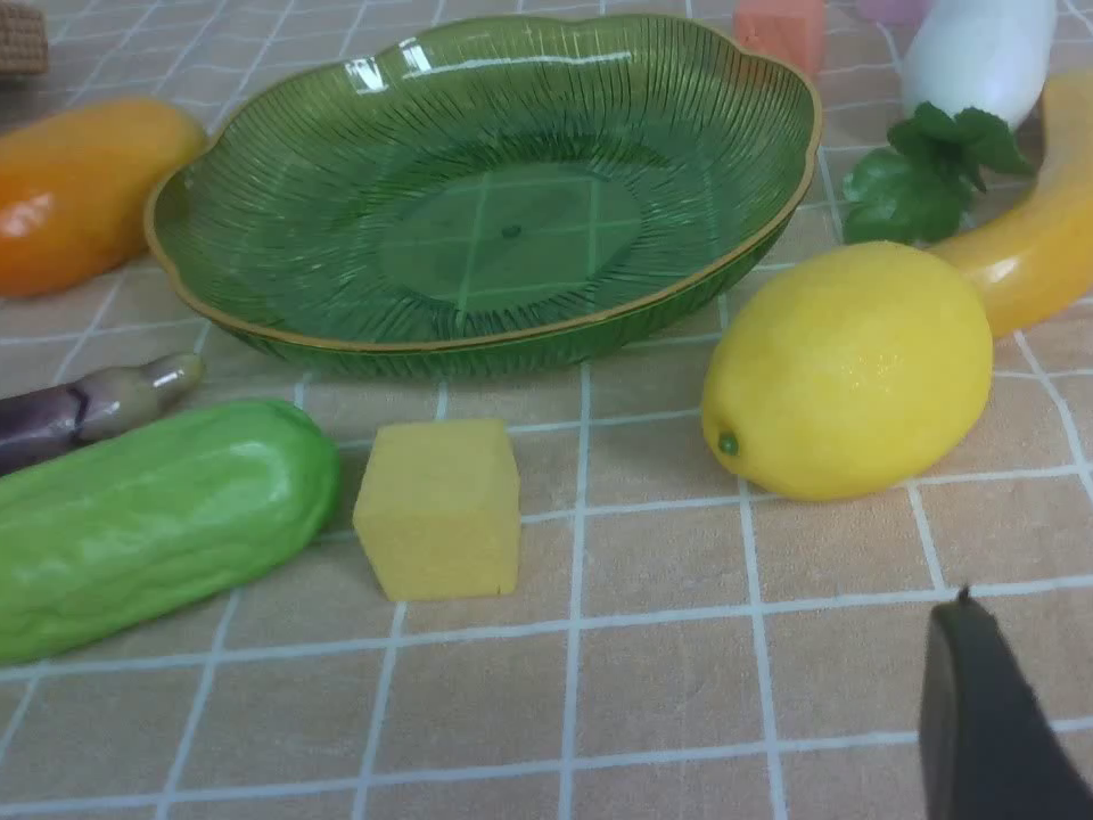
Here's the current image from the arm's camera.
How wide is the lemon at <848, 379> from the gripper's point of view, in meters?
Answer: Roughly 0.081 m
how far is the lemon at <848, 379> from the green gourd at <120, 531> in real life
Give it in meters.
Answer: Roughly 0.187 m
